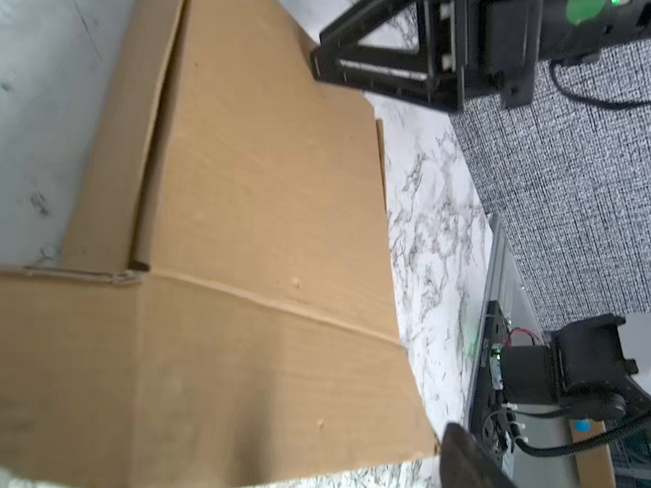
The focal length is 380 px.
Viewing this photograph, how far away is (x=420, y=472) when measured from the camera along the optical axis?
310 mm

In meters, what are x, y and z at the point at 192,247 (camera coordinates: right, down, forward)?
(-0.040, 0.001, 0.111)

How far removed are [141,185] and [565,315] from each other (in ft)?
2.730

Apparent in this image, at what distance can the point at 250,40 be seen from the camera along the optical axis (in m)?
0.160

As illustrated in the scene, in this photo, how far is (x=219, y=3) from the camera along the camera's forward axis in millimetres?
148

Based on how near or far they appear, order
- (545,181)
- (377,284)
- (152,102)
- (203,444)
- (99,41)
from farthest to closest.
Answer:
1. (545,181)
2. (377,284)
3. (99,41)
4. (152,102)
5. (203,444)

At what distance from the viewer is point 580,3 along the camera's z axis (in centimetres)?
16.5

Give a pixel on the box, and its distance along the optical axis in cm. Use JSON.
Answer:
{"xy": [246, 233], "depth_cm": 13.1}

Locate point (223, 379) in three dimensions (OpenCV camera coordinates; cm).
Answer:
(-2.8, 3.5, 10.4)

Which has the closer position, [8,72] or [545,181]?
[8,72]

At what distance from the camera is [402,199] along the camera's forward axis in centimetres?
38.3

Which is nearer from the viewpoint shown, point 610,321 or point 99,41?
point 99,41

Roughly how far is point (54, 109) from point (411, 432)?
0.670ft

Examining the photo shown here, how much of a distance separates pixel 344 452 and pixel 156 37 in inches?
6.17

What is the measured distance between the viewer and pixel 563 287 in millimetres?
729

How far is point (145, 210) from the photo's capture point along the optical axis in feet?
0.342

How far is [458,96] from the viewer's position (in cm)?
17.9

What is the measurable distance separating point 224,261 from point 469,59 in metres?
0.135
